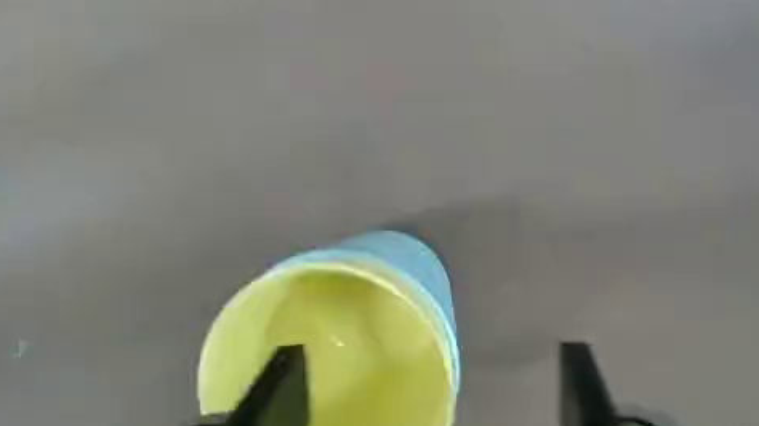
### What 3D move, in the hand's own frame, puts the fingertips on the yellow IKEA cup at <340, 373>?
0.039 m to the left, 0.036 m down and 0.064 m forward.

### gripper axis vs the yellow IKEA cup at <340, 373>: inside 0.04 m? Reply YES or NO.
NO.

